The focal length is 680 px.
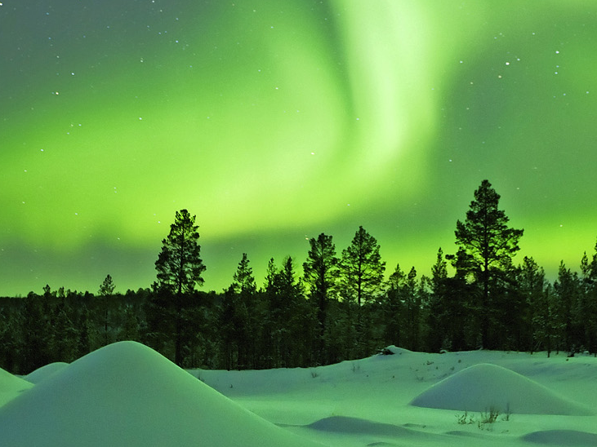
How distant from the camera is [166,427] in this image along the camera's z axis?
6927 millimetres

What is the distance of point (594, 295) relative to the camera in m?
54.5

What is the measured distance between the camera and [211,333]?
56.5 m

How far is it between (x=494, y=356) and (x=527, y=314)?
14.6 metres

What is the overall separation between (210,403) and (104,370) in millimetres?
1300

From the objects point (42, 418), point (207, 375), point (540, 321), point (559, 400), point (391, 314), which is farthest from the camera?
point (391, 314)

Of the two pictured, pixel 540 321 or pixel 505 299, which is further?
pixel 540 321

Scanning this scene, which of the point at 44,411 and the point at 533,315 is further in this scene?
the point at 533,315

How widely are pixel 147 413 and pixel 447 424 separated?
579 cm

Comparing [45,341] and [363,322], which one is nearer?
[363,322]

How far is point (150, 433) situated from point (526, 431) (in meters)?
5.82

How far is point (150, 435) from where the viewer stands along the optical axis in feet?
22.2

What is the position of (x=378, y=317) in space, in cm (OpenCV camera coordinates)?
(878, 1010, 7206)

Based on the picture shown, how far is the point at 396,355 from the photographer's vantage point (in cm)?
3410

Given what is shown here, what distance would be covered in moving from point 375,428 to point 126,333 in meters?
67.4

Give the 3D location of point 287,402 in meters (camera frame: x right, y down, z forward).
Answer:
(-0.26, 5.70, 21.86)

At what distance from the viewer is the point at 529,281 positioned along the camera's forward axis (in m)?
66.9

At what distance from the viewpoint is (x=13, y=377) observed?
73.6 feet

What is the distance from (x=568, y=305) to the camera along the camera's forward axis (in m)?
61.7

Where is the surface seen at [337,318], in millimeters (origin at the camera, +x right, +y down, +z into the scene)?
(3851, 8768, 62601)

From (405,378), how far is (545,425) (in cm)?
1837

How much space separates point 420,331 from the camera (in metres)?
66.1

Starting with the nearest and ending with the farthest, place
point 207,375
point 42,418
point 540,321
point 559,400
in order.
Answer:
point 42,418
point 559,400
point 207,375
point 540,321
